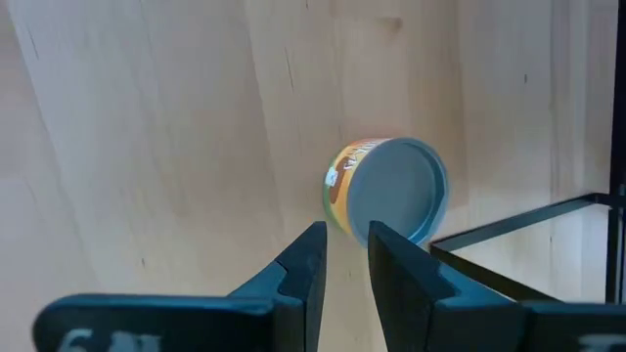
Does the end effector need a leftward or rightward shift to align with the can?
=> right
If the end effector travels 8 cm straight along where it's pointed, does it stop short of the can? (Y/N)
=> N
